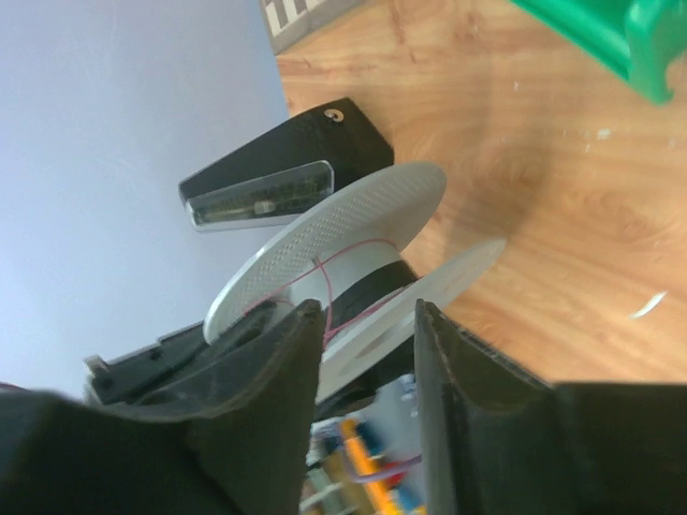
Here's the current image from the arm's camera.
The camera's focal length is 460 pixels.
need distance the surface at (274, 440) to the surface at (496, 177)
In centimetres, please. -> roughly 29.7 centimetres
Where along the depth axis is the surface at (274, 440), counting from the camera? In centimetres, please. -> roughly 9.0 centimetres
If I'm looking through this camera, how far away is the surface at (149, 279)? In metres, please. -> roughly 0.727 metres
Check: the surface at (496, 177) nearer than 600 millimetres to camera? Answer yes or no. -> yes
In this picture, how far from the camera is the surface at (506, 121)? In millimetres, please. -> roughly 311 millimetres
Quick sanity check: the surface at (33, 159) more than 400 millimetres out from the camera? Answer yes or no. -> yes
